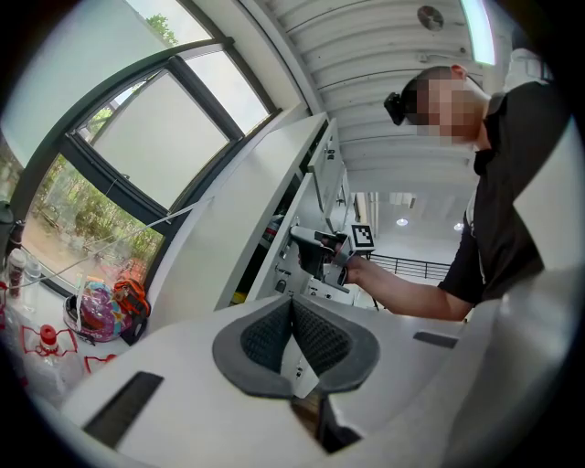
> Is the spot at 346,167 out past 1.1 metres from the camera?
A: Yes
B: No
A
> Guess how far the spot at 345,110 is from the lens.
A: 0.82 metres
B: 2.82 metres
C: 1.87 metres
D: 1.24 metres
D
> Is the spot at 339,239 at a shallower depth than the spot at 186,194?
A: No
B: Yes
B
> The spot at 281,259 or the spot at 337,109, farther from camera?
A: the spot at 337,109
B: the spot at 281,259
A
